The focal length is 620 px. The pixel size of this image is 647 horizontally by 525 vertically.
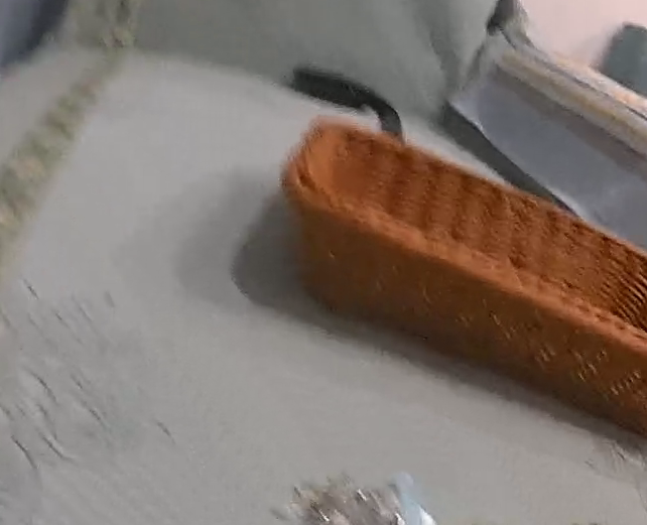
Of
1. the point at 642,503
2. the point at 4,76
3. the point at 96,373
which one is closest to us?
the point at 96,373

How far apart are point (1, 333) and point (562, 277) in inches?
16.81

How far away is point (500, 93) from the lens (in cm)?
118.5

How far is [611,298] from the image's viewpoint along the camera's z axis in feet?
1.638

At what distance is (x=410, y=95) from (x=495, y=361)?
3.012 ft

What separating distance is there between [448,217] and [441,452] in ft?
0.841

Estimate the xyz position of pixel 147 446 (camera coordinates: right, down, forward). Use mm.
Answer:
(-67, 68, 221)

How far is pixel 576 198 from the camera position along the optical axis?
847 mm

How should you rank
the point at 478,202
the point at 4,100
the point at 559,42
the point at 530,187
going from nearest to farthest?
1. the point at 478,202
2. the point at 4,100
3. the point at 530,187
4. the point at 559,42

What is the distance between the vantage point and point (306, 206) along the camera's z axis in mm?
344

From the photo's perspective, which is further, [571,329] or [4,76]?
[4,76]

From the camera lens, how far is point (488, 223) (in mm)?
507

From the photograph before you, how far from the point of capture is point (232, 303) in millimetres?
356

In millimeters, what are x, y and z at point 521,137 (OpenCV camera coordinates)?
(343, -233, 1044)

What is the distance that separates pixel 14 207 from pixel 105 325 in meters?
0.169

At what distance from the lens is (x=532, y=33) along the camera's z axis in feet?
4.584

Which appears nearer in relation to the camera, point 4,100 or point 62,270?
point 62,270

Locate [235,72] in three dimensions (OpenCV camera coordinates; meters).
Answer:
(-0.156, -0.360, 1.111)

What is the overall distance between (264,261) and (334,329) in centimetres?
9.1

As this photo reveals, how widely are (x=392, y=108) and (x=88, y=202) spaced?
83.7 centimetres

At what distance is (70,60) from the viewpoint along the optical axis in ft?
3.312

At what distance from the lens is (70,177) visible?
485 millimetres

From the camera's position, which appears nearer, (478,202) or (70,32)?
(478,202)
